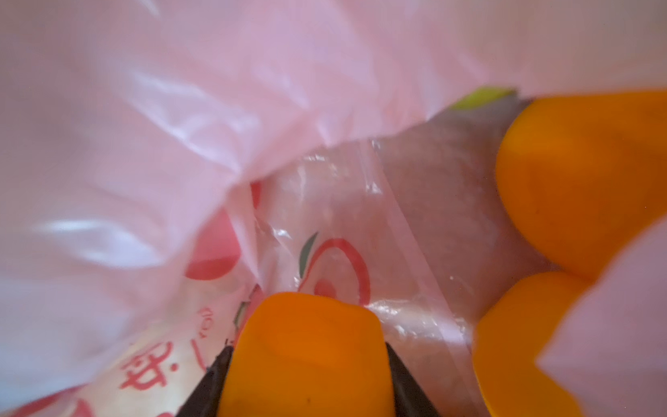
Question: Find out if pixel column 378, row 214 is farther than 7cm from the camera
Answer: yes

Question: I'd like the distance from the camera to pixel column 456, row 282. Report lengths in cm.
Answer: ~14.7cm

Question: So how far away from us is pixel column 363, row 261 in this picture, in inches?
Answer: ~6.0in

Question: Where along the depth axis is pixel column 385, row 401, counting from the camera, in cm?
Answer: ~7.4cm

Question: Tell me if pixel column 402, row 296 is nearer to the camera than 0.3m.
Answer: yes

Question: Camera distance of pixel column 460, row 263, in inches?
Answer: ~5.8in

